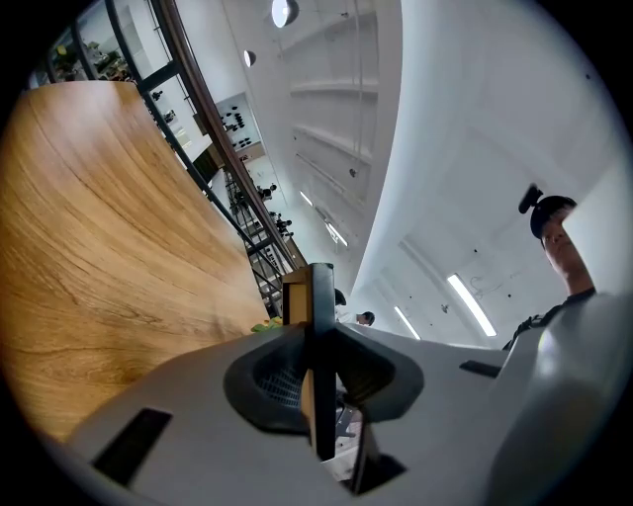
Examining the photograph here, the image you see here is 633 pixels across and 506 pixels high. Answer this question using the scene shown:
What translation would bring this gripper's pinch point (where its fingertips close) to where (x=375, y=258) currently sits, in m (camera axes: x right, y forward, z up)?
(1.349, 3.192, -0.103)

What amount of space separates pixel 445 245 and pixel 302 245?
180.34 inches

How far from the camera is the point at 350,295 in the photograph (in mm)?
5217

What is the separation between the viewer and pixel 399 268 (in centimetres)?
396.3

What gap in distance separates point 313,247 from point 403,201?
13.927ft

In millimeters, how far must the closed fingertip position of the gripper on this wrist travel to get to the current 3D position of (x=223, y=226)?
783

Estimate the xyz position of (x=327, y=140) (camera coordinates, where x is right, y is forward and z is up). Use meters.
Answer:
(0.310, 3.504, 3.022)

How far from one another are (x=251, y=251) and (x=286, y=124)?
215.64 inches

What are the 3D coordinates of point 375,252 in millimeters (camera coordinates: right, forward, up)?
(1218, 2967, -17)

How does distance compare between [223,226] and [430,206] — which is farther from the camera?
[430,206]

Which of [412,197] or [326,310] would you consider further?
[412,197]

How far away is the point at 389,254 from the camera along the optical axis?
3737 mm

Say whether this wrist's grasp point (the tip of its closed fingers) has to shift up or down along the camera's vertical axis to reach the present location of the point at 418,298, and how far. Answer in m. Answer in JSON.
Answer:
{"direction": "down", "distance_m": 1.292}

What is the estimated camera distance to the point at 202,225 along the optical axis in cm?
47.1

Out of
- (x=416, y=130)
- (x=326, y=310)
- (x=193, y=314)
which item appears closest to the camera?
(x=326, y=310)

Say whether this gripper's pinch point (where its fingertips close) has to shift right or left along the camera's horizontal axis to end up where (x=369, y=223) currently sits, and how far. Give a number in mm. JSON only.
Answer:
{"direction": "right", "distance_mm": 740}

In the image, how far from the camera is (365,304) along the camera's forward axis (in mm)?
5117

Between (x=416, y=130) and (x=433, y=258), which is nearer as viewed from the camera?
(x=416, y=130)

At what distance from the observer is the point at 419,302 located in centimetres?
363.6

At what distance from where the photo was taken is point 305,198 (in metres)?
6.026

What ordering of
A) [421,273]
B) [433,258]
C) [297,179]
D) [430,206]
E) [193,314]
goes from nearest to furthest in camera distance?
[193,314], [430,206], [433,258], [421,273], [297,179]

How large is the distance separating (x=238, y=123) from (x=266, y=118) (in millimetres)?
1182

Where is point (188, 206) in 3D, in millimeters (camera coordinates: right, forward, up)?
(-448, 416, 160)

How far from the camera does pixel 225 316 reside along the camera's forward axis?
0.359m

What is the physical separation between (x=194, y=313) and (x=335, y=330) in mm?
328

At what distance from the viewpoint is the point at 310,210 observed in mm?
6060

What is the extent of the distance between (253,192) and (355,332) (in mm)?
967
